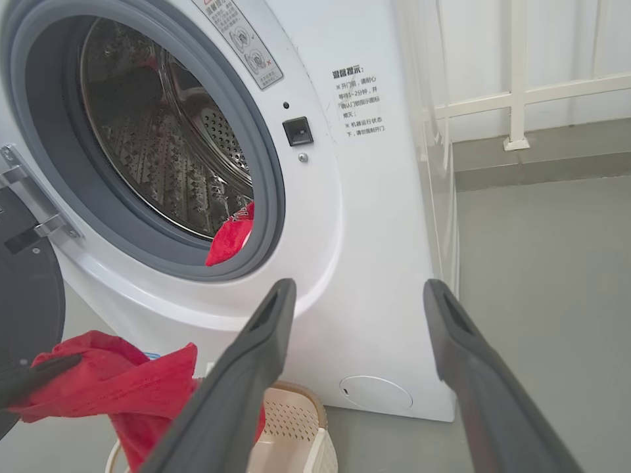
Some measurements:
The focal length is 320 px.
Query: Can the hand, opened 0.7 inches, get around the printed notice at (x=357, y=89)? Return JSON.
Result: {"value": false}
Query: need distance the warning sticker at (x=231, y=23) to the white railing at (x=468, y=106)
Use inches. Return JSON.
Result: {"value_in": 30.8}
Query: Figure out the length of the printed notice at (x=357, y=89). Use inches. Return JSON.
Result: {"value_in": 1.8}
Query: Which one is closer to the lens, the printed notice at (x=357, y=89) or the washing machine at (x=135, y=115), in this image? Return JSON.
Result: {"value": "printed notice"}
